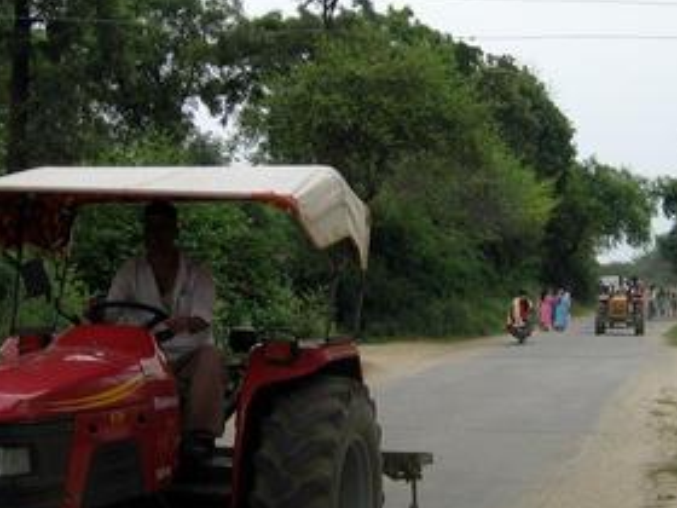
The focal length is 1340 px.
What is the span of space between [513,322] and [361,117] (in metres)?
9.45

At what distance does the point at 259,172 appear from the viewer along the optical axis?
6.85 meters

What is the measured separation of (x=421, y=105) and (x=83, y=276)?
2072 cm

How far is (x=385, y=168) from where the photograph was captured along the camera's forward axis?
37464 mm

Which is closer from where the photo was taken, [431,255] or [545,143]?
[431,255]

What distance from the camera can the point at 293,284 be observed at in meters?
31.5

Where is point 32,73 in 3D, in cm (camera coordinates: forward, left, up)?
(3031, 679, 402)

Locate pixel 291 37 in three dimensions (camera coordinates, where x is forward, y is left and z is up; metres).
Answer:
(45.72, 1.60, 7.40)

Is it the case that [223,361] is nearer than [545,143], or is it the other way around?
[223,361]

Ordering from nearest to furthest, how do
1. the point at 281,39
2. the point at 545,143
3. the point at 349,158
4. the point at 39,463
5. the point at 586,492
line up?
the point at 39,463 → the point at 586,492 → the point at 349,158 → the point at 281,39 → the point at 545,143

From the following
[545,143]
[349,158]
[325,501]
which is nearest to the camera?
[325,501]

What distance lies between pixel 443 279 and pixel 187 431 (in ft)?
122

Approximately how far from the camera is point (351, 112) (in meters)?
35.4

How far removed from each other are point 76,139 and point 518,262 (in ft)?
110

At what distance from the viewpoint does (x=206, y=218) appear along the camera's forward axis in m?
20.8

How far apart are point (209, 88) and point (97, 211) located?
30.5 metres

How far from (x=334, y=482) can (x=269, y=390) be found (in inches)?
22.9

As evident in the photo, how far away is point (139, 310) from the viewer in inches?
268

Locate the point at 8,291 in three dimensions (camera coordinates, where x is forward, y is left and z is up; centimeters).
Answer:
(1808, 434, -49)

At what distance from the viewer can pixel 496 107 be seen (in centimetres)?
6239

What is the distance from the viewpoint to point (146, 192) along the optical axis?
6471 mm

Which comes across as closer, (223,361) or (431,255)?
(223,361)

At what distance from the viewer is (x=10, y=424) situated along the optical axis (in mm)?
5107
